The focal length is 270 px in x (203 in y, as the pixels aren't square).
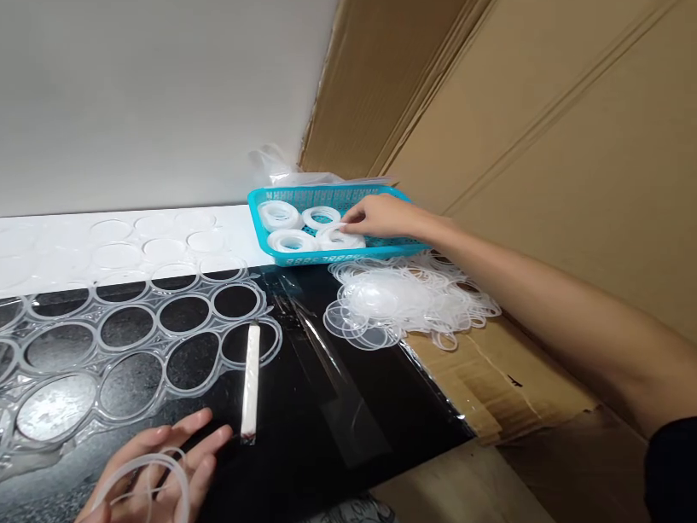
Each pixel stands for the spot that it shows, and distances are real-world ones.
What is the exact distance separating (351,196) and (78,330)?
484mm

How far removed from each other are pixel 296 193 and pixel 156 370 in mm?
391

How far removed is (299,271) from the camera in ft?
1.296

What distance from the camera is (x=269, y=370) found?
10.97 inches

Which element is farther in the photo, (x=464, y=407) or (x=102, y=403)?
(x=464, y=407)

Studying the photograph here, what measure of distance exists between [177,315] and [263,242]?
0.524 ft

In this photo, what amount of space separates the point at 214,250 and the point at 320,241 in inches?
6.44

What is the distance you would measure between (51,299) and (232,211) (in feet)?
0.994

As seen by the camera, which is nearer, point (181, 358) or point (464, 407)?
point (181, 358)

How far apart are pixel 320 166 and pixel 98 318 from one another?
45.0 centimetres

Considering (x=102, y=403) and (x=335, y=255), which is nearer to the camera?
(x=102, y=403)

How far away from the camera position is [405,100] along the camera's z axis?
413 mm

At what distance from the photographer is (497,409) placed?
33.2 centimetres

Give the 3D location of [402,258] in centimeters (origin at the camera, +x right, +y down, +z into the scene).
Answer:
(8.1, -0.7, 46.4)

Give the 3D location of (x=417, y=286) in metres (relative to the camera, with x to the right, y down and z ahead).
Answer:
(0.085, 0.042, 0.387)

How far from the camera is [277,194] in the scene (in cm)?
44.5

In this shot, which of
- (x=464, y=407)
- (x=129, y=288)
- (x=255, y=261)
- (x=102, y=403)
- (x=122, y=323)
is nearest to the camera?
(x=102, y=403)

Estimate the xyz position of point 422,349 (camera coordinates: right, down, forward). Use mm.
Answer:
(83, 138, 359)

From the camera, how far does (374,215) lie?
36.3 cm

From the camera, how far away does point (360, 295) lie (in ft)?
1.220

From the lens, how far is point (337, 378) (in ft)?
0.983

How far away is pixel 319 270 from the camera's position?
40.5 centimetres

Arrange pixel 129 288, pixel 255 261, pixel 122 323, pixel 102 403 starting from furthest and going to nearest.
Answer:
pixel 255 261 > pixel 129 288 > pixel 122 323 > pixel 102 403
